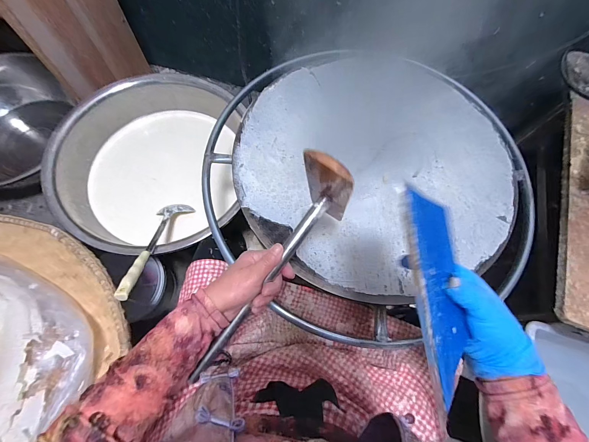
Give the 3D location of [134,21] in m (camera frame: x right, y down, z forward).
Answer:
(-0.643, -0.799, 1.139)

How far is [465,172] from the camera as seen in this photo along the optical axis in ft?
1.95

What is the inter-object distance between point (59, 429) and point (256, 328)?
0.32 meters

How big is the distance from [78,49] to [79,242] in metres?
0.62

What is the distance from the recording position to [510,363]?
28.2cm

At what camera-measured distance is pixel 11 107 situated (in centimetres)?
111.5

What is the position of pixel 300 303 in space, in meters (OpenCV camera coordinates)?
(0.015, 0.189, 0.654)

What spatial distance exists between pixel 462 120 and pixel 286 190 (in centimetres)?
42.7

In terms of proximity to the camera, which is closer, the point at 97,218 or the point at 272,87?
the point at 272,87

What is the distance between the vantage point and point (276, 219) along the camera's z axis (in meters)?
0.53

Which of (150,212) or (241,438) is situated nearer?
(241,438)

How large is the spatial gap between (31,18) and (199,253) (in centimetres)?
72.1

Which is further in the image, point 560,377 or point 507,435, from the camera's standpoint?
point 560,377

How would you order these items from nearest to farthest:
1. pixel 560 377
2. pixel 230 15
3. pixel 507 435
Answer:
pixel 507 435
pixel 560 377
pixel 230 15

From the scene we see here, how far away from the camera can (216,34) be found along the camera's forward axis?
44.10 inches

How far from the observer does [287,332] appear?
600mm

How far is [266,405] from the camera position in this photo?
13.80 inches

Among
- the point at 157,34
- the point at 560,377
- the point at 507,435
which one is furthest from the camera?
the point at 157,34

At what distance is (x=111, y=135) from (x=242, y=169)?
553 mm

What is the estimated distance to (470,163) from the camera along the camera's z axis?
604 mm

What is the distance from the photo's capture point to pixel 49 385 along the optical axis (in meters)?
0.56

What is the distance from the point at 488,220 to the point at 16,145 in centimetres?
164.5

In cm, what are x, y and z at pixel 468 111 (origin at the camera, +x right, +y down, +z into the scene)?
(39.5, -24.8, 64.5)
